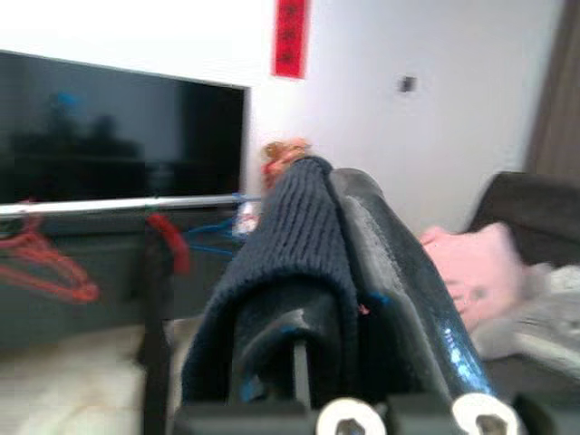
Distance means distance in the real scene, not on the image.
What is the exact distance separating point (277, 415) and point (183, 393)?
0.047 m

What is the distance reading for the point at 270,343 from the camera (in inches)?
2.98

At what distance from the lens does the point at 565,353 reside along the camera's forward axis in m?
0.872

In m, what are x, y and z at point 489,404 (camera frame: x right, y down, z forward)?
(0.034, 0.033, 0.063)

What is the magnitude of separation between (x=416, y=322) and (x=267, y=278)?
3.3 cm

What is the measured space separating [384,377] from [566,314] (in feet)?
3.539

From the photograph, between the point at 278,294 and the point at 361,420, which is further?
the point at 278,294

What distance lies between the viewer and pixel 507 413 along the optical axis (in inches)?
2.44

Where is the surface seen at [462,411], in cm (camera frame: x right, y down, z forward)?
(2.9, 3.4, 6.3)

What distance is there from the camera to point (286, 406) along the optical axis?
0.196ft

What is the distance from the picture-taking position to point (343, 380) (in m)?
0.081

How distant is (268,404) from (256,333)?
20 mm

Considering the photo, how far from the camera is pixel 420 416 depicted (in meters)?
0.062

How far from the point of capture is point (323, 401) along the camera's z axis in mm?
78

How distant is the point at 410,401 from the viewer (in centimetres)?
6.5
